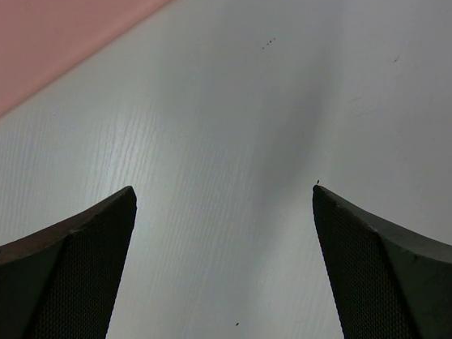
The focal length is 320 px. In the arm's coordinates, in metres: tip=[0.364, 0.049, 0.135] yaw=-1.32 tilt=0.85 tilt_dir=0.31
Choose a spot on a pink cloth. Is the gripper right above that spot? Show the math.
Pink cloth: pixel (46, 6)
Going straight down, the gripper lands at: (233, 167)
Offset right in the image ≈ -0.165 m
Offset up in the image ≈ 0.143 m
Image right, in the arm's axes = (cos(yaw), sin(yaw)) = (cos(-1.32), sin(-1.32)) = (0.248, -0.969)
Image up, in the arm's axes = (-sin(yaw), cos(yaw)) = (0.969, 0.248)
Move = offset right × image right + offset up × image up = -0.165 × (0.248, -0.969) + 0.143 × (0.969, 0.248) = (0.098, 0.195) m
New position = tip + move = (0.364, 0.049) + (0.098, 0.195) = (0.462, 0.244) m
Length of the move = √(0.098² + 0.195²) = 0.218 m
Lined up (within 0.02 m)? 0.218 ≥ 0.02, so no
